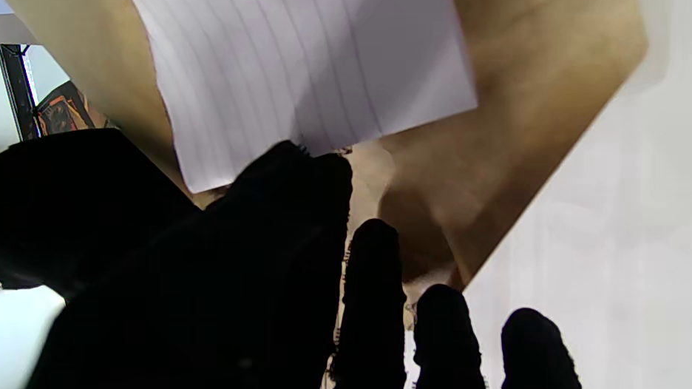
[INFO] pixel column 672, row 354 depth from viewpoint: 391 mm
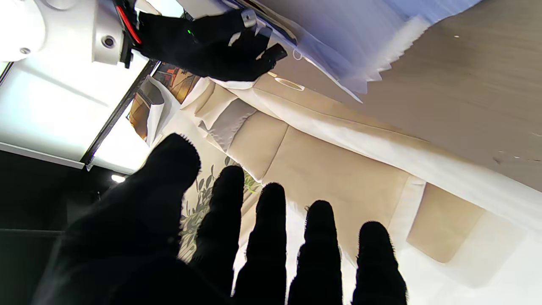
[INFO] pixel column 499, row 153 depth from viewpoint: 321 mm
